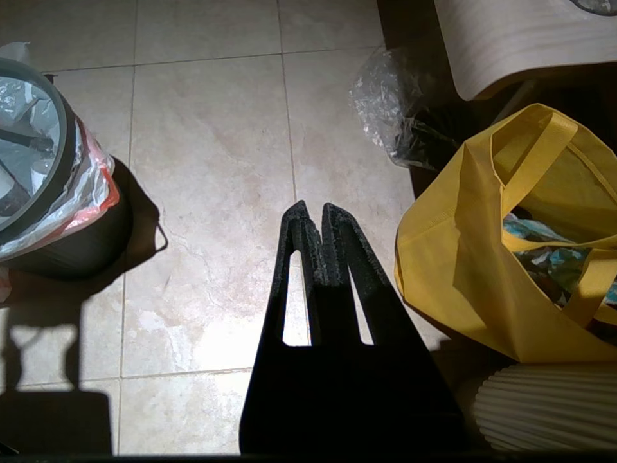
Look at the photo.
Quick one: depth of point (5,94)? 20.5 inches
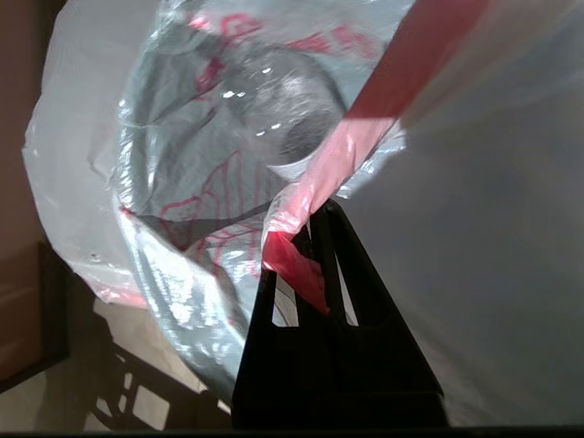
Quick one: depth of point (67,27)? 14.6 inches
